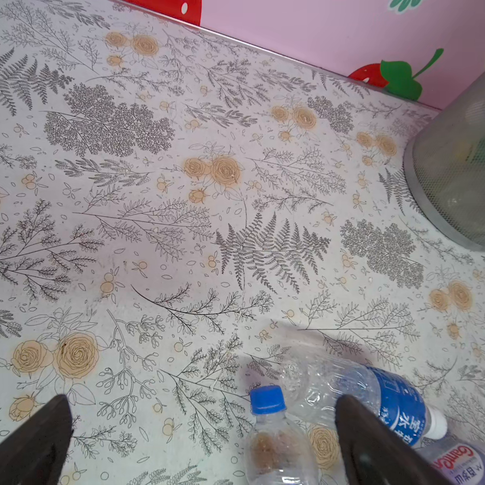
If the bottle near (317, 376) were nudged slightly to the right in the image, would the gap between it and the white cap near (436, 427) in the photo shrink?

yes

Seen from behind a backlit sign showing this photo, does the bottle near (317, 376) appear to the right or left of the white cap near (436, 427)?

right

